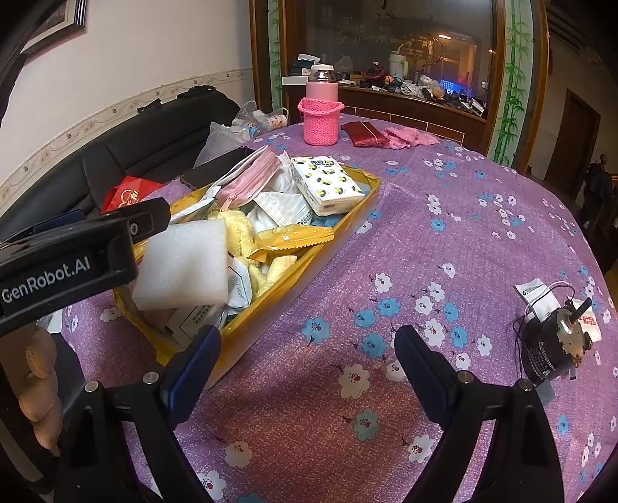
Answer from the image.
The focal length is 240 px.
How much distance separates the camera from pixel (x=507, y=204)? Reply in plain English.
335 mm from the camera.
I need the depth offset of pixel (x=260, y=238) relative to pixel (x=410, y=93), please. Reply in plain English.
Just about -702 mm.
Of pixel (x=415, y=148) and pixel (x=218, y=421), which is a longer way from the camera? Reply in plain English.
The more distant is pixel (x=415, y=148).
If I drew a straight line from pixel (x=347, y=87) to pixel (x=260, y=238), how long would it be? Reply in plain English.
roughly 1281 mm
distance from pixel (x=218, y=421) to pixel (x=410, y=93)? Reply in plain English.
Estimated: 1328 mm.
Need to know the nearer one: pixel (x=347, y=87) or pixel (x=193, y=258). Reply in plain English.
Pixel (x=193, y=258), it seems.
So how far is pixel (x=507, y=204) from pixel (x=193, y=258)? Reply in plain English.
About 519 mm apart.
